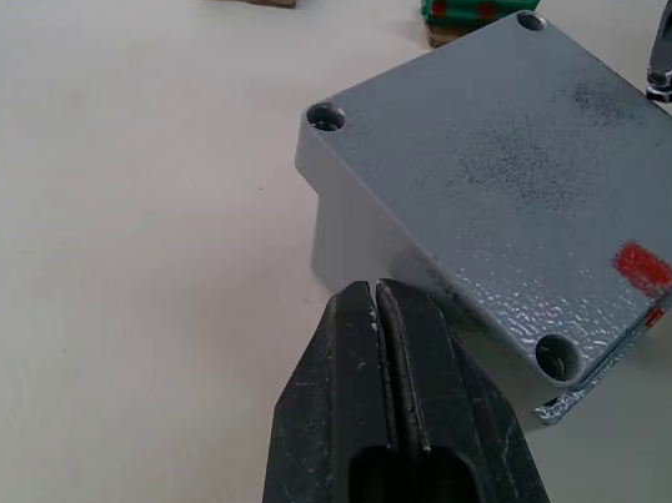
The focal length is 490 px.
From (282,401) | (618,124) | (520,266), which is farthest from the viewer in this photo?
(618,124)

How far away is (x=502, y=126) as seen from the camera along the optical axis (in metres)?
0.105

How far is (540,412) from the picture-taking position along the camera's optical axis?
0.079 m

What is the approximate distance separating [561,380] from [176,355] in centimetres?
8.4

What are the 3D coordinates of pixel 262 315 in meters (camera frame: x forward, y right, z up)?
(0.125, -0.019, -0.016)

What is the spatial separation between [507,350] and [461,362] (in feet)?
0.034

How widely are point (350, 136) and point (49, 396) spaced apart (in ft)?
0.292

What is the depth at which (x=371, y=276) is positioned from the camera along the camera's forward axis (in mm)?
107

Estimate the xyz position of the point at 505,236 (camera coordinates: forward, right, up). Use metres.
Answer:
(0.091, 0.031, 0.003)

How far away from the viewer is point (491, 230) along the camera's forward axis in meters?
0.091

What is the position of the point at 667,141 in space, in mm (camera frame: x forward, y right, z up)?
(107, 72, 24)

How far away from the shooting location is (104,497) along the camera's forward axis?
0.100 metres

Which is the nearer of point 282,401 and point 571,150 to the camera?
point 282,401

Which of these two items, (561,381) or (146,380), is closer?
(561,381)

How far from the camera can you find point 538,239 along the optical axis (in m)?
0.091

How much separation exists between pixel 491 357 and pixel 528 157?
0.141 ft

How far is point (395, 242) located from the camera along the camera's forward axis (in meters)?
0.092

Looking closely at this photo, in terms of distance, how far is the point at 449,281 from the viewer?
0.085 meters

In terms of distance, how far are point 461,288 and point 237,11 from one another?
16.3 cm

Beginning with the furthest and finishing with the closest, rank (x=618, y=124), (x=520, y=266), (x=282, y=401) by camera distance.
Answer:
(x=618, y=124) → (x=520, y=266) → (x=282, y=401)

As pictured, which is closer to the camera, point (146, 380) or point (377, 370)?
point (377, 370)

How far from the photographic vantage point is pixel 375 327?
0.265ft
